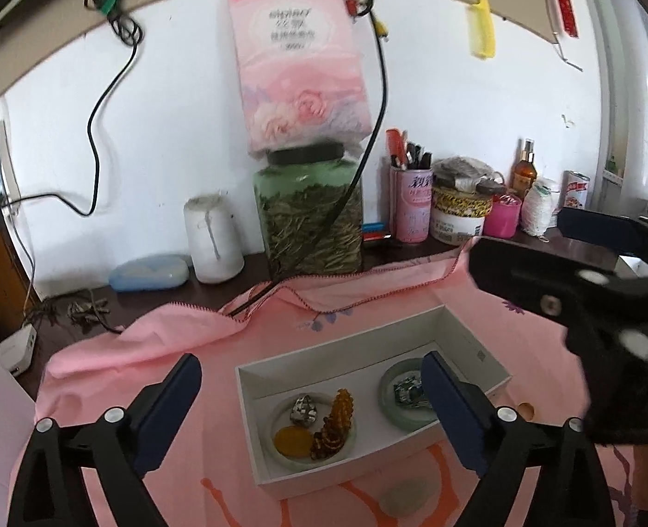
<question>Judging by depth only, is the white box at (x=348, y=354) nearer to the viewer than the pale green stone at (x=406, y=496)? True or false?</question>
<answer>false</answer>
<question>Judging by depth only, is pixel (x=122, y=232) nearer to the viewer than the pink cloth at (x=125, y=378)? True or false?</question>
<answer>false</answer>
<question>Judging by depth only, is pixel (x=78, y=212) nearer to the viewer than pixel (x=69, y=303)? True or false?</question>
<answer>true</answer>
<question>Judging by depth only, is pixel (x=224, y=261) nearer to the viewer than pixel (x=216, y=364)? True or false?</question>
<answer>false</answer>
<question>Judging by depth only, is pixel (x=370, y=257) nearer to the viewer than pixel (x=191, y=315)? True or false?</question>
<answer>false</answer>
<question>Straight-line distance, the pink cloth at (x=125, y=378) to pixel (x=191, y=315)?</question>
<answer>10.8 centimeters</answer>
